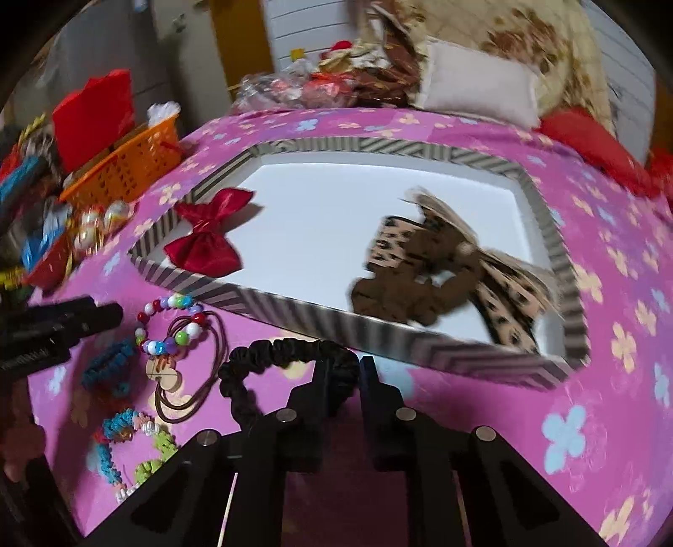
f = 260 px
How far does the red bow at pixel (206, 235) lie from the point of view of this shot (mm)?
I'd estimate 194 mm.
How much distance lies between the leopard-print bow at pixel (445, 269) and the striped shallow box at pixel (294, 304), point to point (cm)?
About 9.1 cm apart.
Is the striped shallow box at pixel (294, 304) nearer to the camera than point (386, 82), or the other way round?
The striped shallow box at pixel (294, 304).
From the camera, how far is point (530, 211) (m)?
Maybe 0.173 m.
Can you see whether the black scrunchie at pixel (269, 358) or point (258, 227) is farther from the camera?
The more distant is point (258, 227).
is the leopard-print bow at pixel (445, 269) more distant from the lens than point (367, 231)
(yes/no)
No.
